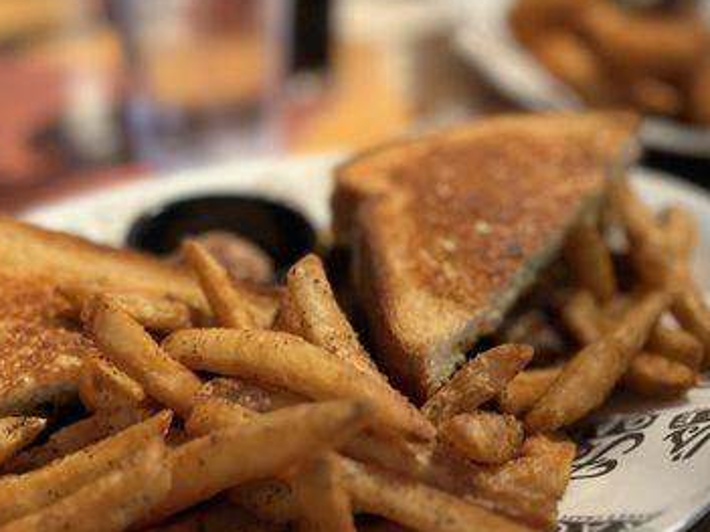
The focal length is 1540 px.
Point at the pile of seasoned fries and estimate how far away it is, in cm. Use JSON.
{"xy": [239, 474], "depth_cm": 34.4}
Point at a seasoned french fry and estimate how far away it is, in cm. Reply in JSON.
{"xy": [23, 490], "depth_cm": 35.8}
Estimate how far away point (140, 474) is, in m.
0.339
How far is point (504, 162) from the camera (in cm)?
50.3
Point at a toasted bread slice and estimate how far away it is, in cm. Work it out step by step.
Position in the image: (466, 227)
Edge pixels: (369, 316), (628, 114)
Span in the image = √((628 - 369)² + (316 - 114)²) = 328 px
Actual span ≈ 10.1 cm
Depth = focal length · actual span / span in the image = 1540 · 10.1 / 328 = 47.4 cm
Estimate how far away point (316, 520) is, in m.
0.345
